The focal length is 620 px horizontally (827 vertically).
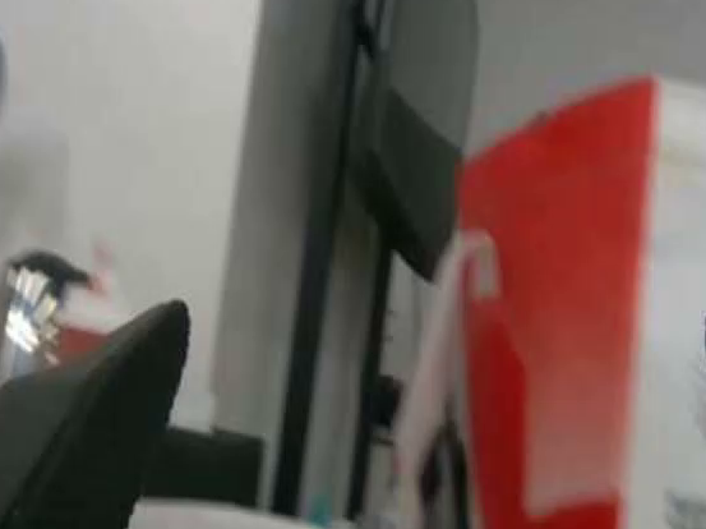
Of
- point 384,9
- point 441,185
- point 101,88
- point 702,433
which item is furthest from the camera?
point 441,185

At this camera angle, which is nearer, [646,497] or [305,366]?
[646,497]

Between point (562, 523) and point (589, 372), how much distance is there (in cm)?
5.3

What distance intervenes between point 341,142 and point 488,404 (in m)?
0.77

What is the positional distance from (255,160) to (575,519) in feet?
2.62

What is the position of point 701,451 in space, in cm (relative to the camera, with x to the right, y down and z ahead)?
(14.7, 5.9, 24.8)

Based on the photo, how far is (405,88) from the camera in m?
0.93

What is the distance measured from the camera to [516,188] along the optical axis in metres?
0.32

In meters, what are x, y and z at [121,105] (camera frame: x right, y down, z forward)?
(-0.359, -0.185, 1.008)

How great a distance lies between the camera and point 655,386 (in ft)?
0.84

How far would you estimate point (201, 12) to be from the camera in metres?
0.99

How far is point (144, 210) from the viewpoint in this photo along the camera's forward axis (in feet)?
3.20

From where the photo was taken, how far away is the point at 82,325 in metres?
0.49

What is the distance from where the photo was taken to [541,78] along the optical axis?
2.81m

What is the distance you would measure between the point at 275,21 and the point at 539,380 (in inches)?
32.54

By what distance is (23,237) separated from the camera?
102.8 cm

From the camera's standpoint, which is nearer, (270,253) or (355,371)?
(270,253)

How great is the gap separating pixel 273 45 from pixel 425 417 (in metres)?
0.76

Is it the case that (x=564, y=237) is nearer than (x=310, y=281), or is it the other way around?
(x=564, y=237)

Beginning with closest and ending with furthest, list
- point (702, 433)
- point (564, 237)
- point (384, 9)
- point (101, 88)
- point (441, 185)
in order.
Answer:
point (702, 433) → point (564, 237) → point (384, 9) → point (101, 88) → point (441, 185)

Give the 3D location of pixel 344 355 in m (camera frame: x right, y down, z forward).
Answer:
(-0.017, 0.149, 1.332)

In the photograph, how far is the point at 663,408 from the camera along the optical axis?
25.5 cm

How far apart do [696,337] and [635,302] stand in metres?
0.03
